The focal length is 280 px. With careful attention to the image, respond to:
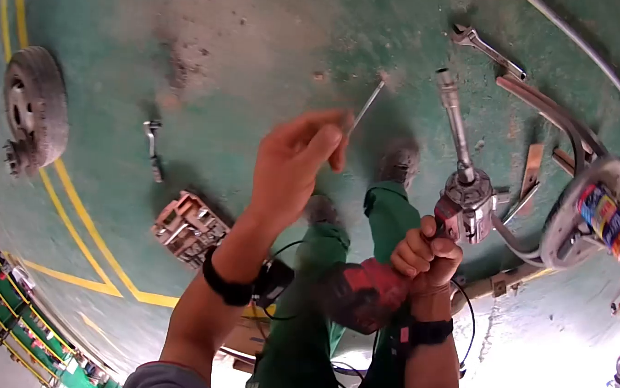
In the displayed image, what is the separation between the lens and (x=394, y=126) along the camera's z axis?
0.750 m

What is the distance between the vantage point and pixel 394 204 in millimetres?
664

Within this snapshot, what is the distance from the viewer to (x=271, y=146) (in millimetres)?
267

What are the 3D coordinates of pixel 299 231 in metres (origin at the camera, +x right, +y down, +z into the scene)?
(-0.040, 0.137, 1.021)

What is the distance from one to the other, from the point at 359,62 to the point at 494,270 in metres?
1.029

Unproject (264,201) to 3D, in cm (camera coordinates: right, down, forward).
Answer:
(-4.4, 0.8, 27.4)

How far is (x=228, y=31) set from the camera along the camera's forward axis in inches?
26.58

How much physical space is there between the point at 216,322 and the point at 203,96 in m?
0.694

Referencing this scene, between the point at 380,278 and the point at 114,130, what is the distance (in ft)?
3.393

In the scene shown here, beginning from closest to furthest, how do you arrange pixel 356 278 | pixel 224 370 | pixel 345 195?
pixel 356 278
pixel 345 195
pixel 224 370

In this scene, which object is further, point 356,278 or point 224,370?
point 224,370

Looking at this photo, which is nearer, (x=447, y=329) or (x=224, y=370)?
(x=447, y=329)

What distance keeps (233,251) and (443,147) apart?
2.341 ft

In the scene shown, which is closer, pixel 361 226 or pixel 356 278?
pixel 356 278

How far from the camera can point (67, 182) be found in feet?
3.520

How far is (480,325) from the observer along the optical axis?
1.193 m

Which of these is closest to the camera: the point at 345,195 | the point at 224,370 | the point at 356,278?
the point at 356,278

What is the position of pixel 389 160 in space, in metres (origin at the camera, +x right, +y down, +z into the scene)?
(0.227, -0.092, 0.780)

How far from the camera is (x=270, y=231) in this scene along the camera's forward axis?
28.6cm

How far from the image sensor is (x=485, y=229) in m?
0.340

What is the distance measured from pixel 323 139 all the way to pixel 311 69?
0.539m

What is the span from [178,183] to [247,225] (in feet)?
2.671

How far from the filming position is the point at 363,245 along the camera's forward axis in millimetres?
1019
